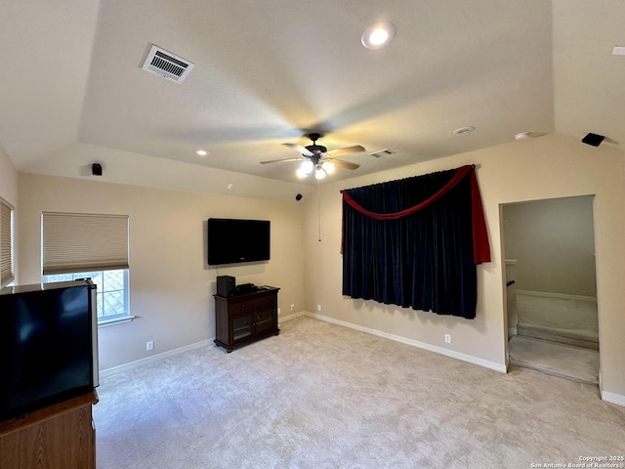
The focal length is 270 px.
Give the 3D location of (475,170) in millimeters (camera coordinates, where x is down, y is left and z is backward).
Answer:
(-845, -2147, -3514)

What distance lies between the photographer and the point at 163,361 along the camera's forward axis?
3760 millimetres

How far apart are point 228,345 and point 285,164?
2856 millimetres

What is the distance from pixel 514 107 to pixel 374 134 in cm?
120

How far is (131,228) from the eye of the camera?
3613mm

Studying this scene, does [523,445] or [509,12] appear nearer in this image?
[509,12]

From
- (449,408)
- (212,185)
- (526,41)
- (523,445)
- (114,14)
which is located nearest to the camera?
(114,14)

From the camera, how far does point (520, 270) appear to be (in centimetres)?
688

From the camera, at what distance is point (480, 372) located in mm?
3318

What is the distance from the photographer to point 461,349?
3.69 metres

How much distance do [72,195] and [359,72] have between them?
139 inches

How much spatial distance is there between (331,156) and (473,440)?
2854mm

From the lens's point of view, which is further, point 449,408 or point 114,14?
point 449,408

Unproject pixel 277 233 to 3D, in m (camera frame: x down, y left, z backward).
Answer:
(-0.03, 0.71, -5.45)

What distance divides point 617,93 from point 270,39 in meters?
2.28

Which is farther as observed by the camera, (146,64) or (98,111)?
(98,111)

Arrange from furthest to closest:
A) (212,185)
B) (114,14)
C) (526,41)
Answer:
(212,185), (526,41), (114,14)

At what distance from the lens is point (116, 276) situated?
11.7 feet

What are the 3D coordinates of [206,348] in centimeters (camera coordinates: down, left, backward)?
(179, 166, -418)

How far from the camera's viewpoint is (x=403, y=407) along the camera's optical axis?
8.71 ft

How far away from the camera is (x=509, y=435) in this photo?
2.26m

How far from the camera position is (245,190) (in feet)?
15.5

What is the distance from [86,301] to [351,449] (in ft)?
7.42
